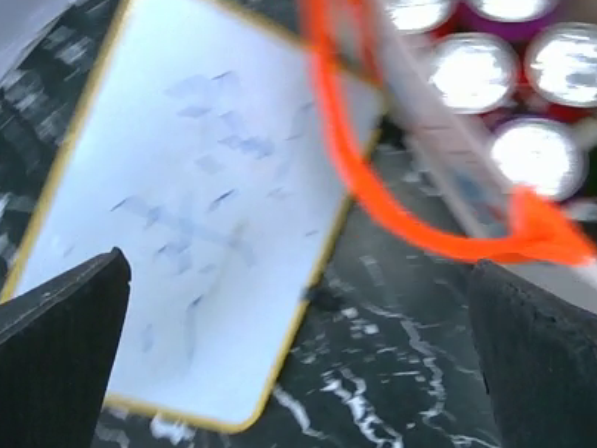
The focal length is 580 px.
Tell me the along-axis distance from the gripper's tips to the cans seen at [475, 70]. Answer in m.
0.217 meters.
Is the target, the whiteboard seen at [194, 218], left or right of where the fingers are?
Left.
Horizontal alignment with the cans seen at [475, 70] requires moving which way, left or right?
Right.
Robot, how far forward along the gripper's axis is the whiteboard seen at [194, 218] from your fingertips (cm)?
17.7 centimeters.
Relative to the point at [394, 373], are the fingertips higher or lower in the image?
Higher.
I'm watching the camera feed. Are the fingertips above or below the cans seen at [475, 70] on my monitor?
Below.
